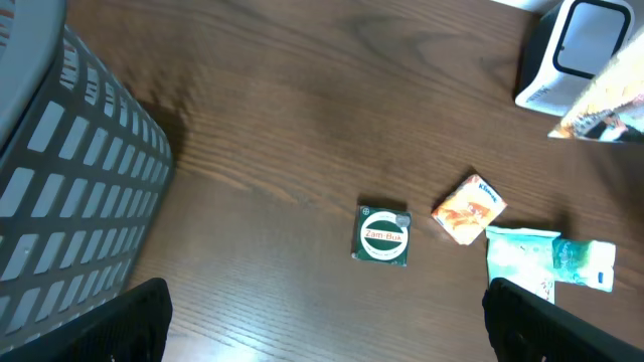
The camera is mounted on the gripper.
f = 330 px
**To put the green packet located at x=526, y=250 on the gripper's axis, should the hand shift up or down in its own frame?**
Down.

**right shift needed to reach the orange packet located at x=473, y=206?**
Yes.

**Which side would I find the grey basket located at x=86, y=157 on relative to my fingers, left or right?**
Left.

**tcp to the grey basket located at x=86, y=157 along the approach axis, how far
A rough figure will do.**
13cm.

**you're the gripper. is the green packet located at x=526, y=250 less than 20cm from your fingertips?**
No.

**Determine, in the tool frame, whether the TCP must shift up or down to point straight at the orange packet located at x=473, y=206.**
Down.

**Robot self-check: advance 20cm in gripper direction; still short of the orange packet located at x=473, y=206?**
Yes.

